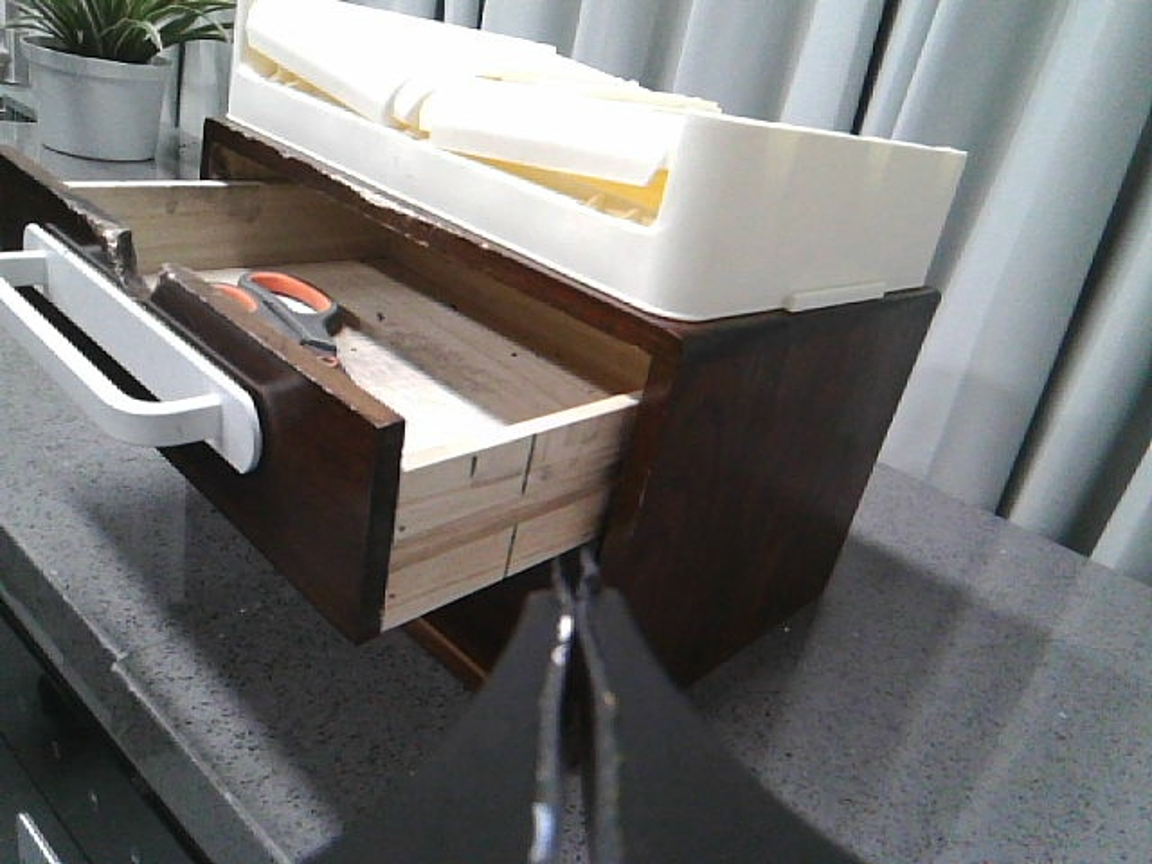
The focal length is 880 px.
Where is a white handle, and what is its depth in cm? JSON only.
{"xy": [206, 405], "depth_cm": 29.0}
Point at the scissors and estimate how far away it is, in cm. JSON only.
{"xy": [265, 292], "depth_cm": 46.2}
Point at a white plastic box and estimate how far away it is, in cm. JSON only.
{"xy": [782, 216], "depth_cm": 34.9}
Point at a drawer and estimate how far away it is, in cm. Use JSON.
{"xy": [425, 468], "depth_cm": 26.7}
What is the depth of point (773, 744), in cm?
44.3
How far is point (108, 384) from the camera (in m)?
0.291
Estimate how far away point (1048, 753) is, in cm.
48.8
